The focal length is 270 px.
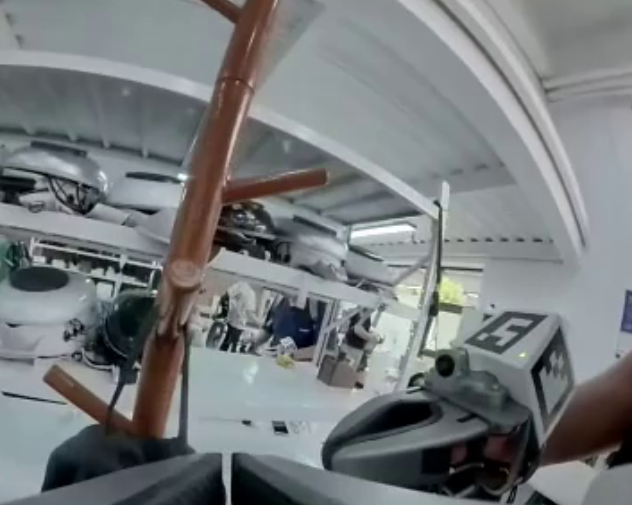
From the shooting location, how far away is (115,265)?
4.529m

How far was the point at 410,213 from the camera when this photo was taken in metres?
1.287

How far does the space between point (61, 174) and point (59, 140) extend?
625mm

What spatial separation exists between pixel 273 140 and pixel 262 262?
1.391 ft

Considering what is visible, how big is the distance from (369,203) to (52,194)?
119.2 centimetres

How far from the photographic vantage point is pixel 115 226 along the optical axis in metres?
0.529

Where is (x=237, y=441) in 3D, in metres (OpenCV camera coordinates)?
(-0.347, 0.930, 1.082)

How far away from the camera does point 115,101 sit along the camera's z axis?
26.75 inches

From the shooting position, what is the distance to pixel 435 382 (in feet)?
0.665

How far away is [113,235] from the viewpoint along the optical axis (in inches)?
20.71

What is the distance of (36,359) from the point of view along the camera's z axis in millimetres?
434

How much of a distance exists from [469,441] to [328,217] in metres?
1.605

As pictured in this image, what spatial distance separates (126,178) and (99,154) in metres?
0.545

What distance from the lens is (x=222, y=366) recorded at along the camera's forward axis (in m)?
1.029

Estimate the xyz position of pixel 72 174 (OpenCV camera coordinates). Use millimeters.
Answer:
(-649, -271, 578)

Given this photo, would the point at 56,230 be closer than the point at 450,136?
Yes

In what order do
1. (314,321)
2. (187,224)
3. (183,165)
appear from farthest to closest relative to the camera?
1. (314,321)
2. (183,165)
3. (187,224)

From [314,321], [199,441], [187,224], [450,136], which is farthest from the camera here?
[450,136]

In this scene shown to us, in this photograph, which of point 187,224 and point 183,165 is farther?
point 183,165

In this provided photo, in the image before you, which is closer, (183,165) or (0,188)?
(0,188)

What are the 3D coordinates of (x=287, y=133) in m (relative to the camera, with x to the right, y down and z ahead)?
(-0.072, -0.362, 0.832)

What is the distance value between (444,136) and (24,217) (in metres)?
2.843

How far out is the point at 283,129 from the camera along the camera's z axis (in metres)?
0.818
